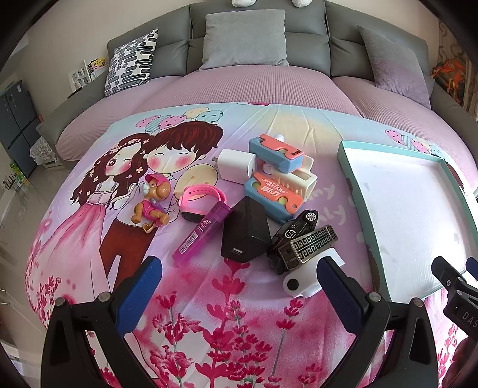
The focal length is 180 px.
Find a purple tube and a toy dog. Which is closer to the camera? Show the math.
Purple tube: pixel (201, 233), depth ≈ 17.7 cm
Toy dog: pixel (156, 187), depth ≈ 21.5 cm
Compare the depths: 17.7 < 21.5
Closer: purple tube
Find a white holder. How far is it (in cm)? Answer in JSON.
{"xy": [301, 181], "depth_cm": 19.7}
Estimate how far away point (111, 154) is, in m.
0.31
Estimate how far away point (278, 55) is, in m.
0.59
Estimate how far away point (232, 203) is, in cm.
22.2
